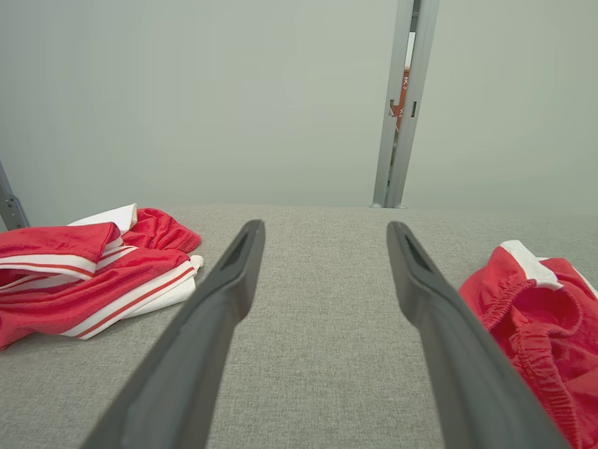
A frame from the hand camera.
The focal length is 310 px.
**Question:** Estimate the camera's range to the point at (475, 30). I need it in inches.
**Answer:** 23.1in

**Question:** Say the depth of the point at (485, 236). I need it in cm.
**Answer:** 39.5cm

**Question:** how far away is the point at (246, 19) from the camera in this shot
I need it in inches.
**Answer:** 23.6in

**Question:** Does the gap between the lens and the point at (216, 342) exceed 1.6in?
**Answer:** Yes

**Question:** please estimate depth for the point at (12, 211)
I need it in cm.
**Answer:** 81.3cm

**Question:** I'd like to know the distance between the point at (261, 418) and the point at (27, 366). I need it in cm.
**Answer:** 18.9cm

